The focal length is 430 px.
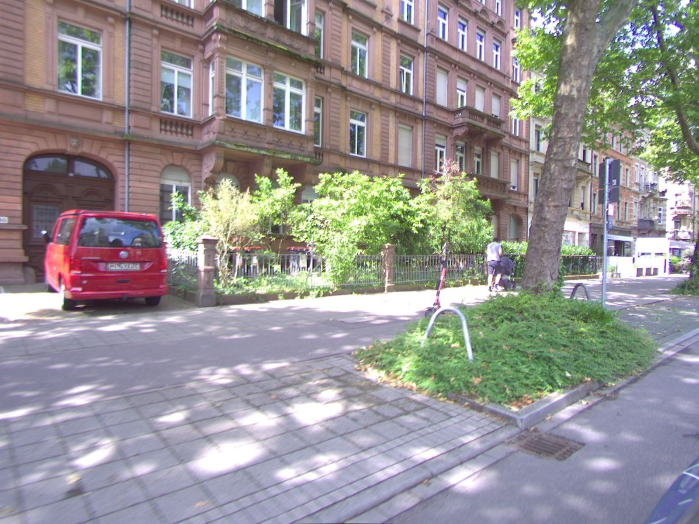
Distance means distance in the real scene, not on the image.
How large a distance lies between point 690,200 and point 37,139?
258ft

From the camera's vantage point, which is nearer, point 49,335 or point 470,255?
point 49,335

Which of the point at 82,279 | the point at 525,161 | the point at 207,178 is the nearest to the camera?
the point at 82,279

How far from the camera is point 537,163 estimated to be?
32148mm

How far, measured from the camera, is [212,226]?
10.4 meters

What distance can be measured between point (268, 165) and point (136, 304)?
812 cm

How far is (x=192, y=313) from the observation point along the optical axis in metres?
8.53

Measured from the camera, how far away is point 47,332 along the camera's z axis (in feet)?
21.4

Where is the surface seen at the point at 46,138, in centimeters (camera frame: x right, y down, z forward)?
(-892, -349, 1266)

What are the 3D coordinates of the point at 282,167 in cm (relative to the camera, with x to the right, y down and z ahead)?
(-277, -374, 1768)

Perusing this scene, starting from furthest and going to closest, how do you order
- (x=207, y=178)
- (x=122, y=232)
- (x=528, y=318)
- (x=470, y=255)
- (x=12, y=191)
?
1. (x=470, y=255)
2. (x=207, y=178)
3. (x=12, y=191)
4. (x=122, y=232)
5. (x=528, y=318)

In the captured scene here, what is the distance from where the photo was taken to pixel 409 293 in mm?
12984

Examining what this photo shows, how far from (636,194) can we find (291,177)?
46619 millimetres

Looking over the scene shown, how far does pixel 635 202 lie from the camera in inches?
1868

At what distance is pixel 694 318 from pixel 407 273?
811 cm

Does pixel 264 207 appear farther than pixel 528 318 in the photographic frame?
Yes

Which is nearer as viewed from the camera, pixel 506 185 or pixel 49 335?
pixel 49 335

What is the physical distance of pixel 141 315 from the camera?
26.6 ft

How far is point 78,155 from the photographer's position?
45.1 ft

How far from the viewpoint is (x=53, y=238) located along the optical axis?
9.95 m

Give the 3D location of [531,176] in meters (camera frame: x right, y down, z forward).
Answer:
(13.33, -6.07, 31.79)

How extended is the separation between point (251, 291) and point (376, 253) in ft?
14.4

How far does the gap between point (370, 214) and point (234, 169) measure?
6.38 meters
